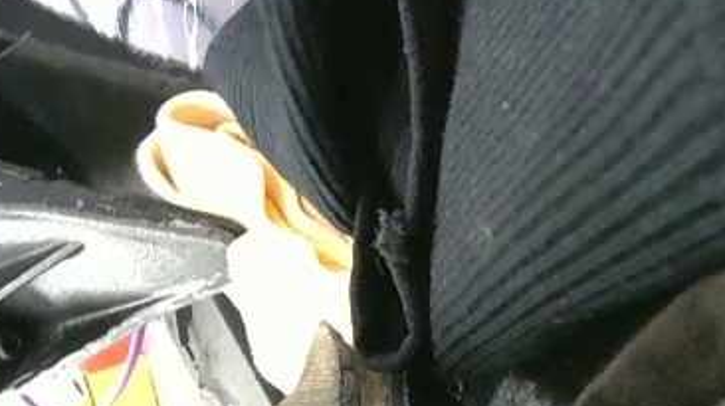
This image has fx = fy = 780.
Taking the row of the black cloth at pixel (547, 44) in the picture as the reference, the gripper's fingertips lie below it.
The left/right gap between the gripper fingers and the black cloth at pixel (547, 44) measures 1.8 centimeters right.
